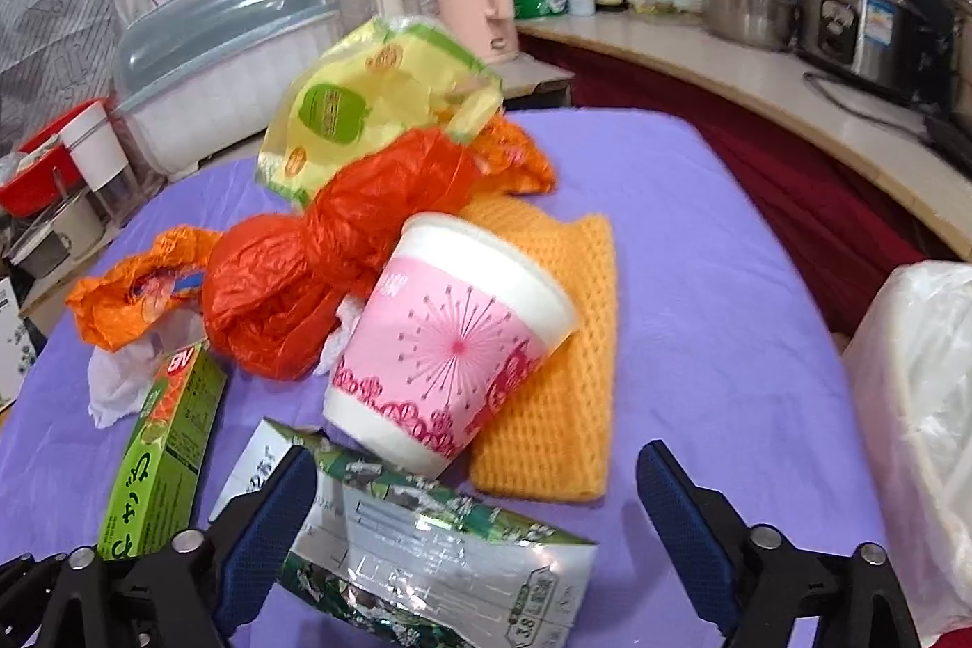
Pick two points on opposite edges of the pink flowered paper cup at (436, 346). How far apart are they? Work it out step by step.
Physical size ≈ 6.3 cm
Edges: (363, 311), (519, 387)
Apparent size = sqrt((519 - 363)^2 + (387 - 311)^2) = 174 px
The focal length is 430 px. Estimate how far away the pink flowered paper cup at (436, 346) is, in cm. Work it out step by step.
Depth = focal length * physical size / apparent size = 430 * 6.3 / 174 = 15.6 cm
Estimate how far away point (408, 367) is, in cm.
14.3
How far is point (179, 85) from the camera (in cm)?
44.2
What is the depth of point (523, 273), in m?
0.146
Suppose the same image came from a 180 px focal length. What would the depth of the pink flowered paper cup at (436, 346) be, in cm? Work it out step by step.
Depth = focal length * physical size / apparent size = 180 * 6.3 / 174 = 6.5 cm
